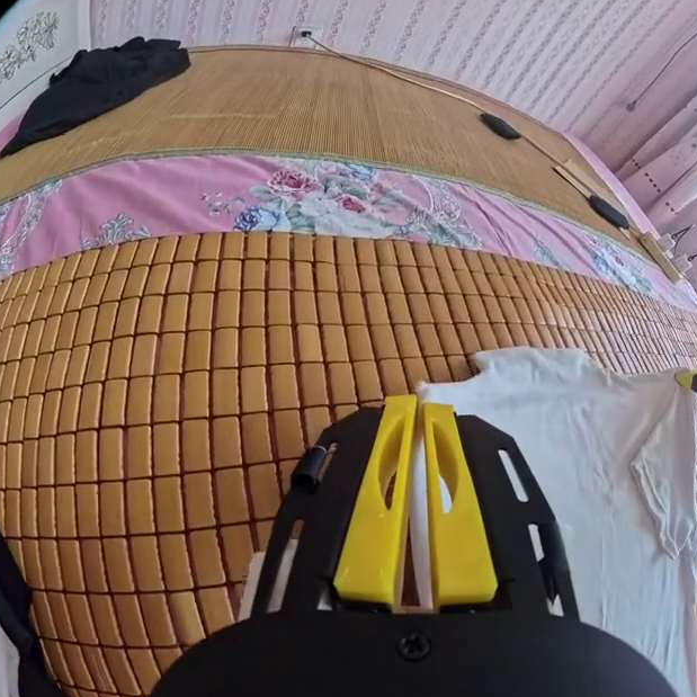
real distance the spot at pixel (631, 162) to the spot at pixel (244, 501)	83.0 in
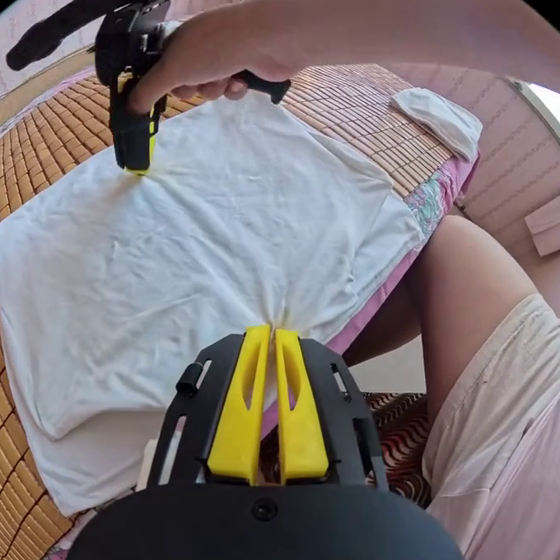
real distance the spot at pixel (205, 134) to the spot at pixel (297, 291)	9.1 in
